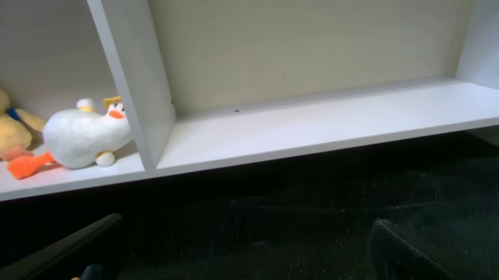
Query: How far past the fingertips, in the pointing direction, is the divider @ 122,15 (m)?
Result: 0.219
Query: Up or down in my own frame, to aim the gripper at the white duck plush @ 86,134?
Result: down
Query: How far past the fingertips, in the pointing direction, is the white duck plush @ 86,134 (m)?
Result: 0.190
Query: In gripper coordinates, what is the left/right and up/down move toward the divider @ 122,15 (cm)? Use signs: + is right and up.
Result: [-13.6, 6.5]
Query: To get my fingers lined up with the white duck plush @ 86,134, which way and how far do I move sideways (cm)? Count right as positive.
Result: -19.4
